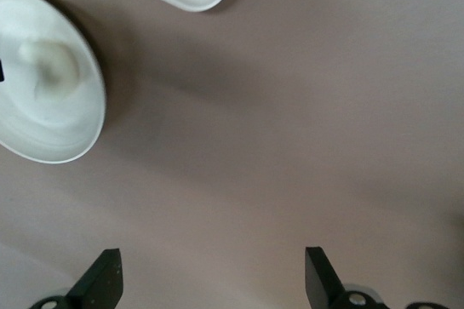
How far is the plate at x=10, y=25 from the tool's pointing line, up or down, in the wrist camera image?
15.6cm up

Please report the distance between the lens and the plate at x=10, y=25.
Around 35.6cm

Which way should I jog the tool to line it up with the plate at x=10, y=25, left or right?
Left

